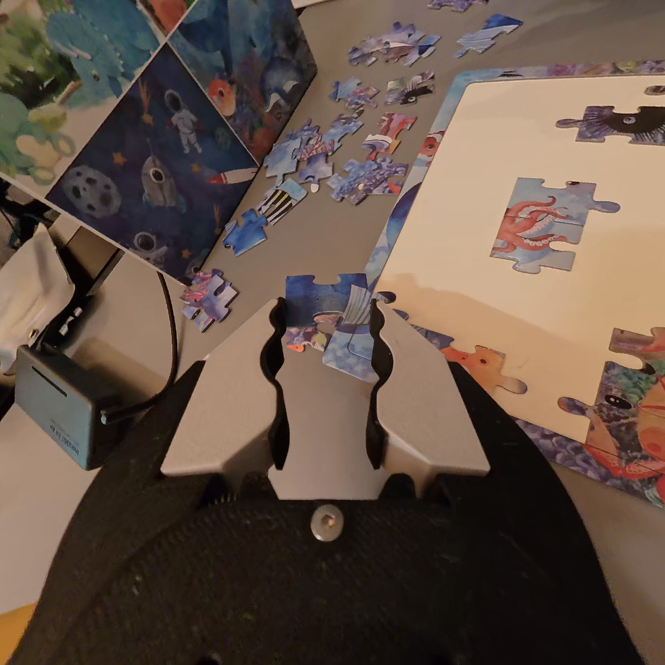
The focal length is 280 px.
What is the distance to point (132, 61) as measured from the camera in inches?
7.75

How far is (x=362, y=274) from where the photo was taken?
6.38 inches

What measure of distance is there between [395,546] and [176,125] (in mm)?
306

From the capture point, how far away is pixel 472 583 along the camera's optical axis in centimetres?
4.3

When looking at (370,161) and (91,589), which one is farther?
(370,161)

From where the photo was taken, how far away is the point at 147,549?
0.155 feet

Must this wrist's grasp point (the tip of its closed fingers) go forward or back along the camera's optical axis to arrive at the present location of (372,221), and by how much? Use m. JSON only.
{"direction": "forward", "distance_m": 0.082}

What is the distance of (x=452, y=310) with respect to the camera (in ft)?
0.618

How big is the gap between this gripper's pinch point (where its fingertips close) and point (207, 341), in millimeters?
140

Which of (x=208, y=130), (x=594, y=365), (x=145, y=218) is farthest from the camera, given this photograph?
(x=208, y=130)

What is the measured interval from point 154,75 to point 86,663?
309 mm

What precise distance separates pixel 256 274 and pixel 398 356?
0.190m

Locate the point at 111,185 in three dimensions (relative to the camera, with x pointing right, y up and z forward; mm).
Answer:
(-161, 107, 203)

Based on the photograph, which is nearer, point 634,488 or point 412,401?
point 412,401

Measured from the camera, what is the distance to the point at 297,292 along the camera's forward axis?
15.6 cm

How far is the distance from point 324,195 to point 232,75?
0.136 metres

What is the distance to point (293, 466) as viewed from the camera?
18.4 cm

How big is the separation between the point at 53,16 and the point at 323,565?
302 millimetres

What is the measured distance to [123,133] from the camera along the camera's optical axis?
202 millimetres

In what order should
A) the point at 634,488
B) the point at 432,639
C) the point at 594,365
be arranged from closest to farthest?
the point at 432,639 < the point at 634,488 < the point at 594,365

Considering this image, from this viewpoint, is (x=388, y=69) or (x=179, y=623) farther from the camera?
(x=388, y=69)

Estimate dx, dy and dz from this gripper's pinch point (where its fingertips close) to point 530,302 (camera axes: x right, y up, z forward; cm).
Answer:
(12.5, 0.4, 2.3)

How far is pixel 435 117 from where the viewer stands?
0.833 ft

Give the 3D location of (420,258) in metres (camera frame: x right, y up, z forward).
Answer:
(0.066, 0.055, 0.209)

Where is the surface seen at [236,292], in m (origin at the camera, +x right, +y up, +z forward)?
(-0.085, 0.035, 0.247)

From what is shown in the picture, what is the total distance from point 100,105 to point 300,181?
152mm

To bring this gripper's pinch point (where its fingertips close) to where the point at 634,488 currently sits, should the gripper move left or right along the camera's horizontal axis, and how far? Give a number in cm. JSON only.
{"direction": "right", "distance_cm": 14.5}
